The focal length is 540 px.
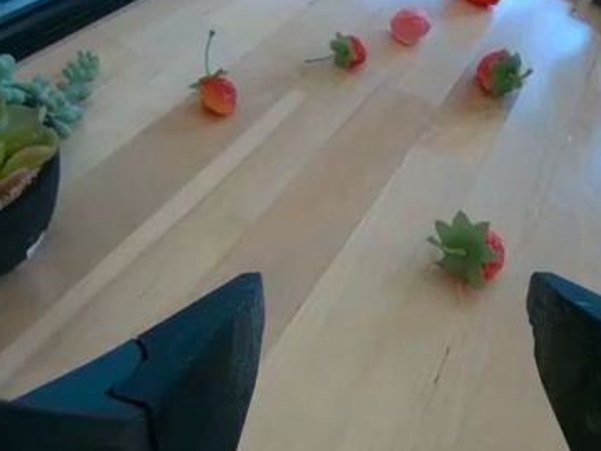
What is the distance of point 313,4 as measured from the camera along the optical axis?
0.462 meters

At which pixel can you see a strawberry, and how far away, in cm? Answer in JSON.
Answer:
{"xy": [467, 250], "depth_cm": 28.5}

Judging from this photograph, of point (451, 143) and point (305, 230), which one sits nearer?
point (305, 230)

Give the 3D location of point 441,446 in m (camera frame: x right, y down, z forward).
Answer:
(0.063, 0.099, 0.243)

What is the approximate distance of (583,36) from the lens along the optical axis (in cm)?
50.8

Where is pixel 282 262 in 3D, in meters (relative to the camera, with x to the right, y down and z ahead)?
(-0.009, 0.019, 0.291)

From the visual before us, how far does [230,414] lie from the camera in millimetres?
91

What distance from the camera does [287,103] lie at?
37.3cm

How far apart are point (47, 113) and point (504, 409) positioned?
0.258 m

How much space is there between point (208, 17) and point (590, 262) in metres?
0.328

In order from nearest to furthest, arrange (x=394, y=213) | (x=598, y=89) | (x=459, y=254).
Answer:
(x=459, y=254)
(x=394, y=213)
(x=598, y=89)

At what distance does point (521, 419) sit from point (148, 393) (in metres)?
0.238

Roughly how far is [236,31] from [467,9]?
0.767 feet

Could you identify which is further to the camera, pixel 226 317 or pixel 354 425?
pixel 354 425

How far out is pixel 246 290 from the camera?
9.9cm

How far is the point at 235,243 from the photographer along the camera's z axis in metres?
0.293

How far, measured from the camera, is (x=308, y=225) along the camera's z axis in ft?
1.016

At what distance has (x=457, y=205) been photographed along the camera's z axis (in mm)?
339
